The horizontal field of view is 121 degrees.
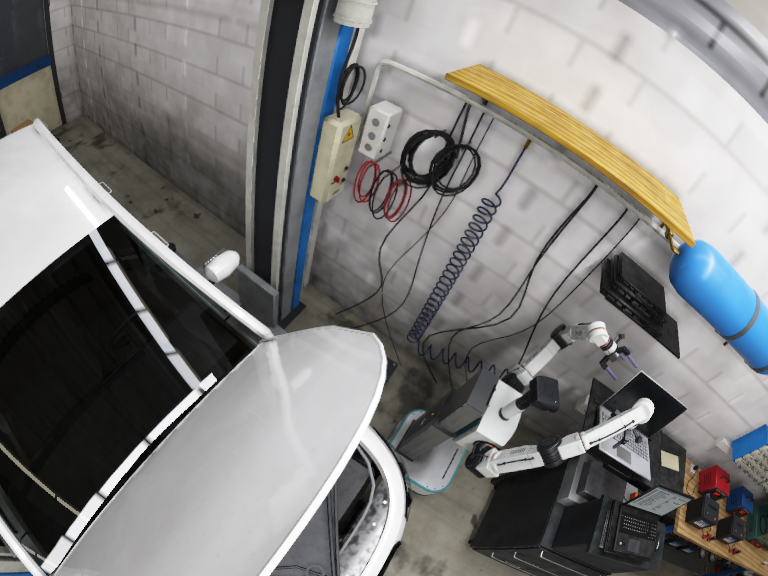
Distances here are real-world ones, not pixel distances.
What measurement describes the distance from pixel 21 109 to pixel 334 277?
16.486ft

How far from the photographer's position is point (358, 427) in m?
0.63

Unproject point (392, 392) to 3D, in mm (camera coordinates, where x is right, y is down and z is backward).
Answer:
(65, 794, -2696)

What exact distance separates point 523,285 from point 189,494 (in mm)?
1879

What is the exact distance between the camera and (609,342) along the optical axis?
1337 millimetres

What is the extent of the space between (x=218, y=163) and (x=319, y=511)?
8.795 feet

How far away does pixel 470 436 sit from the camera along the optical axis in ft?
5.04

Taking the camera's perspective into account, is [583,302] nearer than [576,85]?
No

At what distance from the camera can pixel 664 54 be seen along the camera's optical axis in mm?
912

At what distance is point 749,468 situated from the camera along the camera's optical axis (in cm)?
146.5

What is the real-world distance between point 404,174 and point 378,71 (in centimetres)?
54.6

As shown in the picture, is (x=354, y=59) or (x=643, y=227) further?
(x=354, y=59)

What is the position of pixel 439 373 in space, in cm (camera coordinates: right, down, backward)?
(45.4, 69.9, -290.5)

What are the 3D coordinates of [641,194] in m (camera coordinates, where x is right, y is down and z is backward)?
(0.879, -0.319, -1.002)

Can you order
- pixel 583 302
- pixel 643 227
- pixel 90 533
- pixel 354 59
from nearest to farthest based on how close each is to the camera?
pixel 90 533 → pixel 643 227 → pixel 354 59 → pixel 583 302

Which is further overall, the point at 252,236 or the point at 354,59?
the point at 252,236

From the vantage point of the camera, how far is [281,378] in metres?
1.02

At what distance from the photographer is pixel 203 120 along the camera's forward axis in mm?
2497

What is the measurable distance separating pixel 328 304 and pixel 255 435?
225.9 centimetres

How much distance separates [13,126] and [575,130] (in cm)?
613.0

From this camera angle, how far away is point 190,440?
37.52 inches

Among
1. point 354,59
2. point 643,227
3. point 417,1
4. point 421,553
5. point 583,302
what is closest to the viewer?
point 417,1

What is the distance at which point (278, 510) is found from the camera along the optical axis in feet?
1.72
